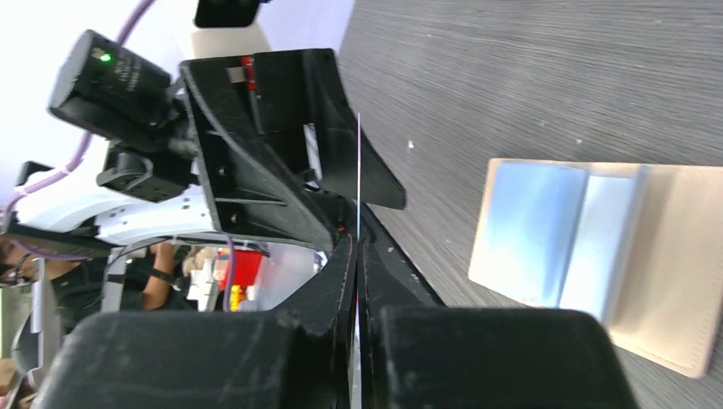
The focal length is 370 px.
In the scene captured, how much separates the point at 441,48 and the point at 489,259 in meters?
0.238

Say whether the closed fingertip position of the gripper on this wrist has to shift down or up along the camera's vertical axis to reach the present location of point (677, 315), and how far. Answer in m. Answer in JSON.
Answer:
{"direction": "down", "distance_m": 0.039}

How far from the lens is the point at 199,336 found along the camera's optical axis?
0.033 meters

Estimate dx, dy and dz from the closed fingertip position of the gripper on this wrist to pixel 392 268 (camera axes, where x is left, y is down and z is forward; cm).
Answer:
(-3.6, 5.4, 26.5)

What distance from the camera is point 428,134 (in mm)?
394

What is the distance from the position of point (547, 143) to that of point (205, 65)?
232 mm

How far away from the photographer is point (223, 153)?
208 millimetres

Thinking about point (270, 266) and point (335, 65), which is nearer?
point (335, 65)

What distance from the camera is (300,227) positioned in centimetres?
19.8

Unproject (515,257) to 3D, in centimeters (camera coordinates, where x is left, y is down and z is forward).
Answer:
(-11.1, 3.8, 26.9)

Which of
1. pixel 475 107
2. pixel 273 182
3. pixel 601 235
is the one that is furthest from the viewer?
pixel 475 107

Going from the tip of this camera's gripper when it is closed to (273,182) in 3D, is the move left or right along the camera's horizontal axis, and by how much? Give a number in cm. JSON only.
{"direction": "left", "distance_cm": 4.5}

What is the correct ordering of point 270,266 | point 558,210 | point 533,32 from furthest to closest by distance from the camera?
point 270,266, point 533,32, point 558,210

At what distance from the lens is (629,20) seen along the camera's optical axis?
0.231 m

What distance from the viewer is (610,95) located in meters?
0.234

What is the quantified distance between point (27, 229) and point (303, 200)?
0.418 m

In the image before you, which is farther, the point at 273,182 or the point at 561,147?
the point at 561,147

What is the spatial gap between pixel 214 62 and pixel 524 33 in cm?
24.6

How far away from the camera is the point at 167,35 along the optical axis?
23.24 inches

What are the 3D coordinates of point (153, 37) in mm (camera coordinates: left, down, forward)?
(338, -270, 586)

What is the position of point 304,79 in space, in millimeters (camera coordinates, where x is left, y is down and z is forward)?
(40, -85, 247)

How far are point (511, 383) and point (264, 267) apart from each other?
33.80 inches

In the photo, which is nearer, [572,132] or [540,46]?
[572,132]

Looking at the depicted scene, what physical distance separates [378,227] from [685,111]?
30.9cm

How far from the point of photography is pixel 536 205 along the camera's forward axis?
26.0 centimetres

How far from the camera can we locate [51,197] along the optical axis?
1.251 feet

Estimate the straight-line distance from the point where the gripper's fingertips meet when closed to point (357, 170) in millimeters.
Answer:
101
